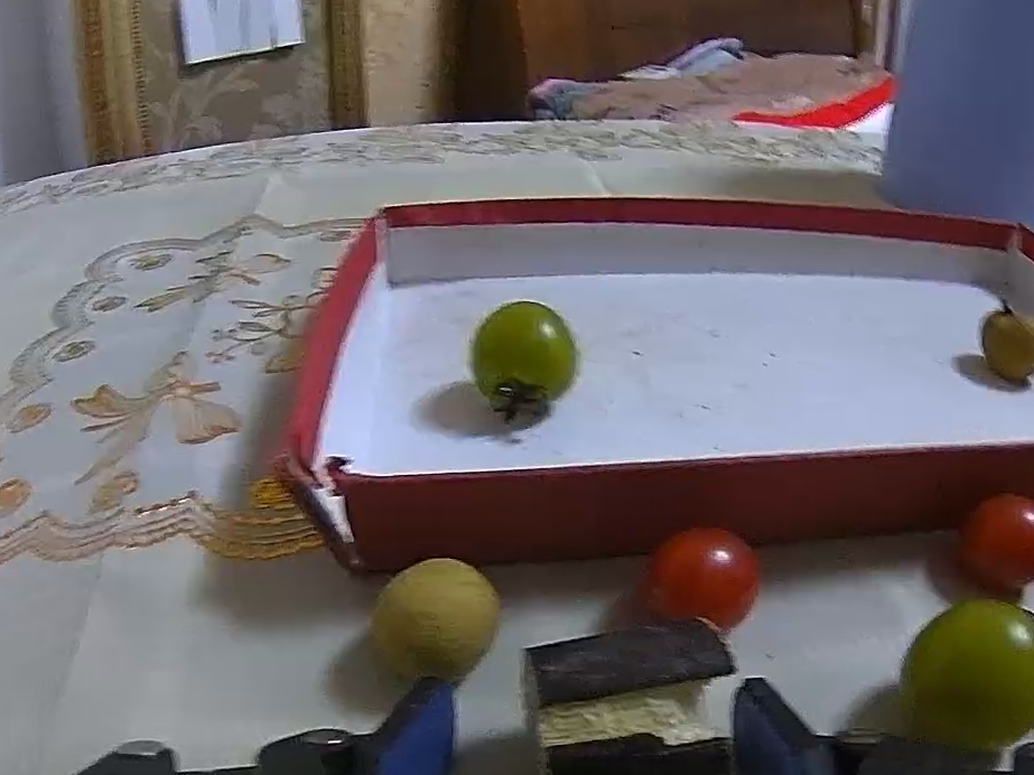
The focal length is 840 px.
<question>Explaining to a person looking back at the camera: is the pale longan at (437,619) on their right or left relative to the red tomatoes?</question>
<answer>Right.</answer>
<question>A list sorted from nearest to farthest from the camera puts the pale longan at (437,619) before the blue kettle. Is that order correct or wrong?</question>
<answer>Correct.</answer>
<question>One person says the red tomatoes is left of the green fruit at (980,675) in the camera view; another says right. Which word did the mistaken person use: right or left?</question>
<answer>Right.</answer>
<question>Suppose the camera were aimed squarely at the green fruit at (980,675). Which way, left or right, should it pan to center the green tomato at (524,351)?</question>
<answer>Left.</answer>
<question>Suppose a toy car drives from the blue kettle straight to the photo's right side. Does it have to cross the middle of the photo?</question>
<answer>No.</answer>
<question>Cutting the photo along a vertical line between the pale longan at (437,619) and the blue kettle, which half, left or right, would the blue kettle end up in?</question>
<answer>Right.</answer>
